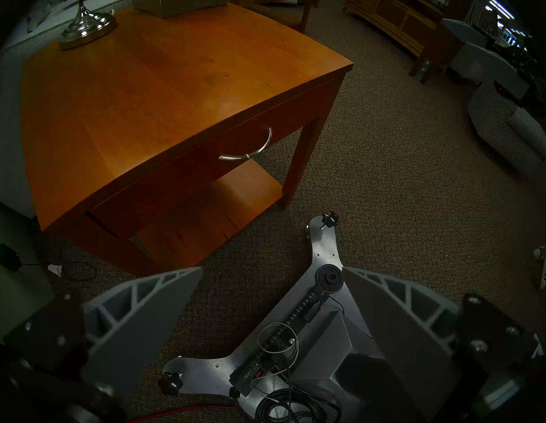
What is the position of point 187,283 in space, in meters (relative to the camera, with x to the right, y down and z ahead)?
(-0.040, 0.034, 0.097)

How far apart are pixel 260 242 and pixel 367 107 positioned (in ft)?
3.94

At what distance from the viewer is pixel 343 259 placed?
2.822 ft

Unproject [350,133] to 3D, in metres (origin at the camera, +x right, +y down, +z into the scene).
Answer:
(0.454, -0.456, 1.220)

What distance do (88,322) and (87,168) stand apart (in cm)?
22.3

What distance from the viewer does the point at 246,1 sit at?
1.18 m

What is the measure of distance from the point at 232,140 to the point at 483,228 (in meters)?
1.52

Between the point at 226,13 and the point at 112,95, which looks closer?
the point at 112,95

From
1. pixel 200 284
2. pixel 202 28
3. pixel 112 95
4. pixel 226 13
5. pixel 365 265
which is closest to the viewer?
pixel 112 95

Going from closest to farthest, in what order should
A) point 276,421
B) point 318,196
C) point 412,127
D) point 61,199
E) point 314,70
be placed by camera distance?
point 61,199 → point 314,70 → point 276,421 → point 318,196 → point 412,127

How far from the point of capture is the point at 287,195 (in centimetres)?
82.0

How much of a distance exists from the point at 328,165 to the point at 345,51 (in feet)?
4.69

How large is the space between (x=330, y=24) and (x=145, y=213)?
112.13 inches

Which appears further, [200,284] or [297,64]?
[200,284]

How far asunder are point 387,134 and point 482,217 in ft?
2.58

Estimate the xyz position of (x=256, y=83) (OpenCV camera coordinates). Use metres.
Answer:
(-0.025, -0.196, 0.313)

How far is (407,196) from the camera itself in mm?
1069

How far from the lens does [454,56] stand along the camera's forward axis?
175.8cm

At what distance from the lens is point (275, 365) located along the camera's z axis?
510 millimetres

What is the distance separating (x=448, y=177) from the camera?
3.938 ft

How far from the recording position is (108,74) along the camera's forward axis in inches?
11.22

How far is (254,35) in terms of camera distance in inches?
15.57

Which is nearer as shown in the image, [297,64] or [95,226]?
[95,226]
